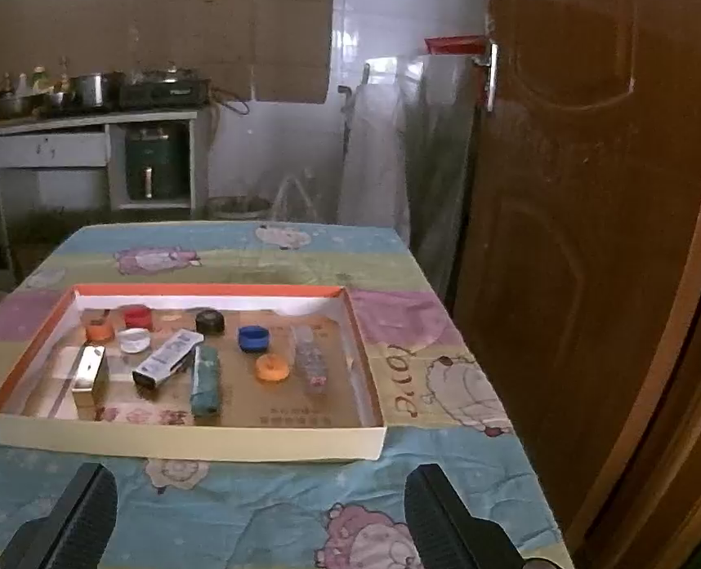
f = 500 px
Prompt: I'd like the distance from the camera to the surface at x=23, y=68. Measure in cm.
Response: 188.9 centimetres.

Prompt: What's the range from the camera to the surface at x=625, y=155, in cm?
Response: 61.3 centimetres.

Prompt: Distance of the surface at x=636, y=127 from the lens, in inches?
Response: 22.7 inches.

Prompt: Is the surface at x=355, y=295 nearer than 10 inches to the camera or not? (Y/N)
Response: N.

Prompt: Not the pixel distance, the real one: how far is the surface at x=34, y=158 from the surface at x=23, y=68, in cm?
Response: 71.6 centimetres.

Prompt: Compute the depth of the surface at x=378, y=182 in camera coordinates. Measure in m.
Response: 1.624 metres.

